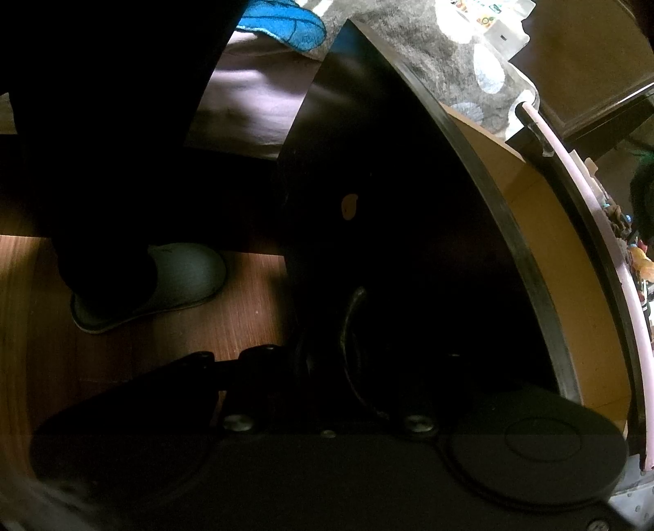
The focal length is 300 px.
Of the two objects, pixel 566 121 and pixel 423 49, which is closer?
pixel 423 49

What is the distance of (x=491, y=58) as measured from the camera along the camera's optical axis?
296 millimetres

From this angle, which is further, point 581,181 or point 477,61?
point 477,61

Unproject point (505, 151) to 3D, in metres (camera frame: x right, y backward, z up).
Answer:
(0.185, -0.266, 0.122)

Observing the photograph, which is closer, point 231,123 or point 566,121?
point 231,123

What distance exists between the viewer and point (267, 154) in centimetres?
29.5

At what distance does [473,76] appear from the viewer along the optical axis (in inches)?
12.11

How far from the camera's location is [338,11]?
0.648 ft

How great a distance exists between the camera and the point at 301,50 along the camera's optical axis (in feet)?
0.692

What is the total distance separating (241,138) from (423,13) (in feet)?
0.773

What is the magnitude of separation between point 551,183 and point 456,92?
0.169 meters

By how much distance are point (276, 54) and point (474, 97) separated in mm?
274

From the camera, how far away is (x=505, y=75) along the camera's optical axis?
12.72 inches

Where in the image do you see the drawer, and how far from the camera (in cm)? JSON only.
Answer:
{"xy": [544, 245], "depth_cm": 27.3}

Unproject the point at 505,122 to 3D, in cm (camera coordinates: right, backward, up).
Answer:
(27.3, -37.6, 22.5)

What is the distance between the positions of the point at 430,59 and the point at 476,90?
9.9 cm

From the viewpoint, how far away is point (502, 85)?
1.087 ft

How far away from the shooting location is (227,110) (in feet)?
0.803
